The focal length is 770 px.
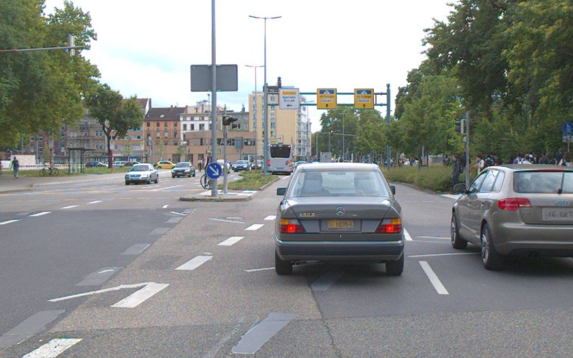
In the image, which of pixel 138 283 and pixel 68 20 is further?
pixel 68 20

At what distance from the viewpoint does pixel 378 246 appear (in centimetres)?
886

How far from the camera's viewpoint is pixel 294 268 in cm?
1069

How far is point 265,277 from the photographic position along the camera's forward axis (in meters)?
9.83

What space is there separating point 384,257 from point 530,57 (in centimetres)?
3287

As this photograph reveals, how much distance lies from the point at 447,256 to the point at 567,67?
1159 inches

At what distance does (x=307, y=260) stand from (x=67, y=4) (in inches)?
2213

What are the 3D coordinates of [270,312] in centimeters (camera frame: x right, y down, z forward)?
(-15, 125, 767)

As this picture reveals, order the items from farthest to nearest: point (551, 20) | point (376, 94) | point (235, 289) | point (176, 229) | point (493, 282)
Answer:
1. point (376, 94)
2. point (551, 20)
3. point (176, 229)
4. point (493, 282)
5. point (235, 289)

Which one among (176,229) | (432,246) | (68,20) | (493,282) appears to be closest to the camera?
(493,282)

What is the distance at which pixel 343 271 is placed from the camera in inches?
411

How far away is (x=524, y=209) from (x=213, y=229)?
783cm

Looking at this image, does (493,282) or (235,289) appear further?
(493,282)

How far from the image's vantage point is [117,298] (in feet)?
27.7

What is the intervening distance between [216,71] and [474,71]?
31180mm

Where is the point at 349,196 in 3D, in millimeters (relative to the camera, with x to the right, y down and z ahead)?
(890, 233, 10750)

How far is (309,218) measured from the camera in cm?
893

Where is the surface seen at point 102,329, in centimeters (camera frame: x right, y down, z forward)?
(-161, 126, 688)

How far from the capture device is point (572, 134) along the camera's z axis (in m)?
38.1

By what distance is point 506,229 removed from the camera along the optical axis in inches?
395

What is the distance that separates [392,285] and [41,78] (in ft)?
152

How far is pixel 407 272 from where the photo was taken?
9.88 metres

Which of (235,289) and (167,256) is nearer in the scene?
(235,289)
